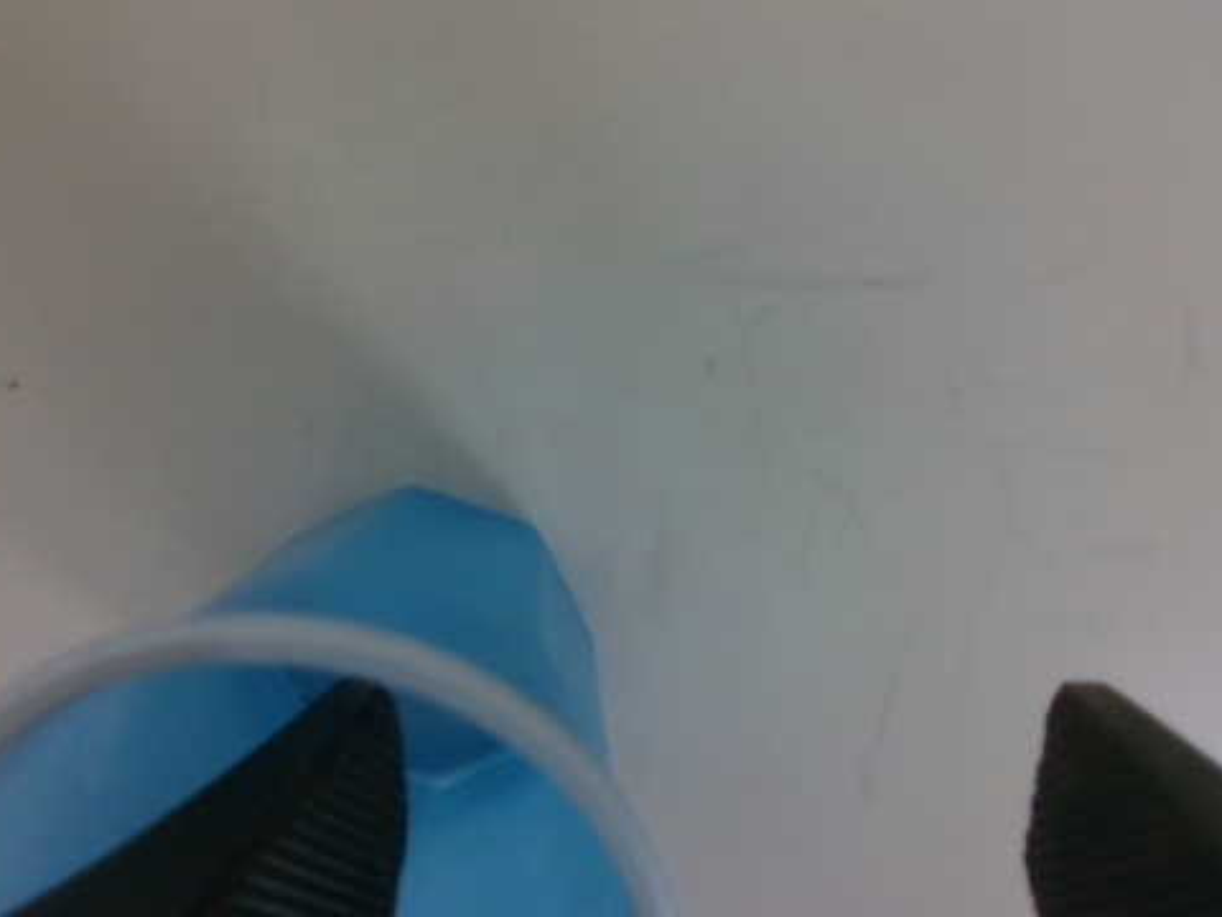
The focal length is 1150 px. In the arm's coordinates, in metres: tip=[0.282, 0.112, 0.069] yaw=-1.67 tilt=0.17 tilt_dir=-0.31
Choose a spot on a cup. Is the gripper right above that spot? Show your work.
Cup: at (469, 607)
Where the gripper would land: (686, 622)
Error right in the picture ≈ -0.030 m
Error up in the picture ≈ 0.006 m
Picture right, in the arm's axes = (cos(yaw), sin(yaw)) = (cos(-1.67), sin(-1.67)) = (-0.099, -0.995)
Picture up, in the arm's axes = (-sin(yaw), cos(yaw)) = (0.995, -0.099)
Move = error right × picture right + error up × picture up = -0.030 × (-0.099, -0.995) + 0.006 × (0.995, -0.099) = (0.009, 0.029) m
Goal = tip + move = (0.282, 0.112) + (0.009, 0.029) = (0.291, 0.141) m
Length of the move = √(0.009² + 0.029²) = 0.030 m
Lined up (within 0.02 m)? 0.030 ≥ 0.02, so no
